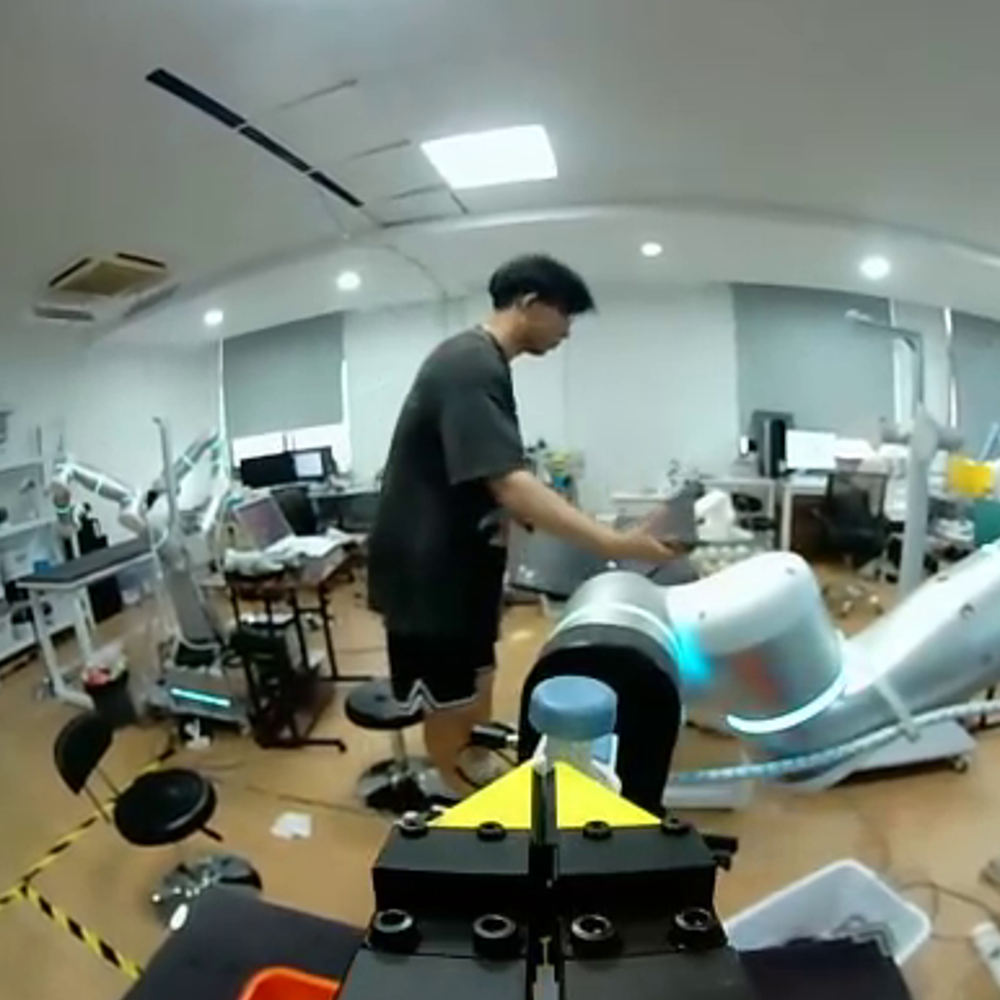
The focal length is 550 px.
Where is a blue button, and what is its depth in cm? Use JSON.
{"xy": [573, 708], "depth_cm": 10.8}
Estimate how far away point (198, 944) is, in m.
0.36
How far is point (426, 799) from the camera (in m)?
1.72
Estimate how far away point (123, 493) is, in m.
1.93
